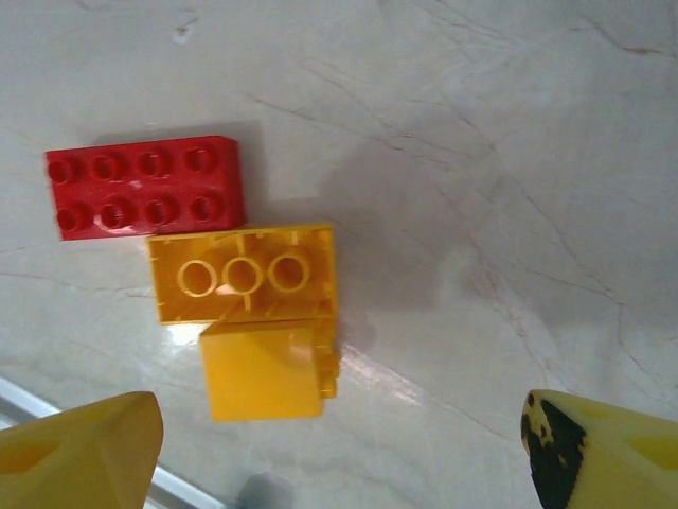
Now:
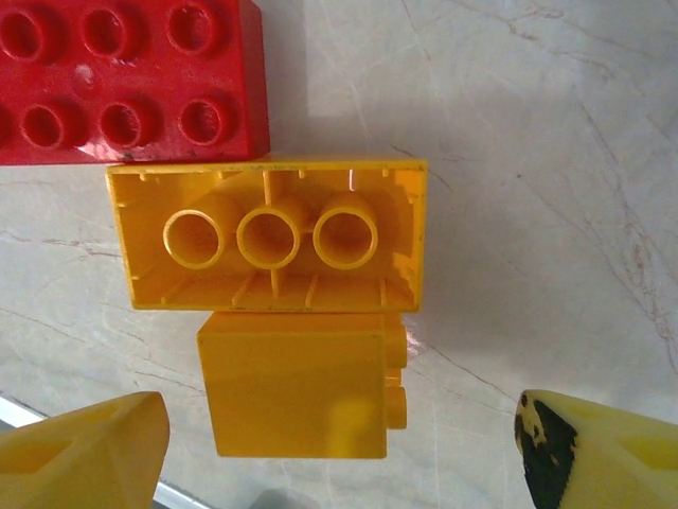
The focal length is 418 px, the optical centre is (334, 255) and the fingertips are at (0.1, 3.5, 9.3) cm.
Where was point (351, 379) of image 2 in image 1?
[295, 361]
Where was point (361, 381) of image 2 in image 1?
[302, 361]
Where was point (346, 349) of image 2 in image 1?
[290, 341]
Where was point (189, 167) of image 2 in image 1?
[194, 234]
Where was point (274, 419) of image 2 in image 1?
[248, 392]
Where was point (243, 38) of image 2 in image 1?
[225, 161]
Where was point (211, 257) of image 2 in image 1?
[208, 288]
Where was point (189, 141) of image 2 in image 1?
[194, 220]
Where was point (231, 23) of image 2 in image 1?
[218, 154]
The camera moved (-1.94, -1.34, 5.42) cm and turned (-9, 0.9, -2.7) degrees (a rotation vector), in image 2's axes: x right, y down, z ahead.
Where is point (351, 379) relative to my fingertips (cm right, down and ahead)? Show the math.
Same point in image 1: (295, 361)
Lens distortion: small
Corrected for the turn = (295, 361) rotated by (9, -0.9, 2.7) degrees = (286, 291)
Shift in y = 291 − 379 = -88 px
Pixels from centre = 291 − 255 = 36 px
Depth = (focal length × move down − pixels from centre × move ahead) / shift = (418 × (-1.34) − 36 × 5.42) / (-88) = (-560.12 − 195.12) / (-88) = -755.24 / (-88) = 8.6 cm
Right of the camera = (x − centre x) × depth / focal length = (351 − 334) × 8.6 / 418 = 0.3 cm
Down from the camera = (y − centre y) × depth / focal length = (379 − 255) × 8.6 / 418 = 2.6 cm
From the fingertips = (right, down, depth) − fingertips = (0.3, 2.6, 8.6) − (0.1, 3.5, 9.3) = (0.2, -0.9, -0.7) cm
If I closed now, would that point be between the fingertips? maybe
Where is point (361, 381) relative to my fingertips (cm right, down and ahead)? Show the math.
Same point in image 1: (302, 361)
Lens distortion: small
Corrected for the turn = (302, 361) rotated by (9, -0.9, 2.7) degrees = (293, 292)
Shift in y = 292 − 381 = -89 px
Pixels from centre = 292 − 255 = 37 px
Depth = (focal length × move down − pixels from centre × move ahead) / shift = (418 × (-1.34) − 37 × 5.42) / (-89) = (-560.12 − 200.54) / (-89) = -760.66 / (-89) = 8.5 cm
Right of the camera = (x − centre x) × depth / focal length = (361 − 334) × 8.5 / 418 = 0.5 cm
Down from the camera = (y − centre y) × depth / focal length = (381 − 255) × 8.5 / 418 = 2.6 cm
From the fingertips = (right, down, depth) − fingertips = (0.5, 2.6, 8.5) − (0.1, 3.5, 9.3) = (0.4, -0.9, -0.8) cm
If I closed now, would that point be between the fingertips? maybe
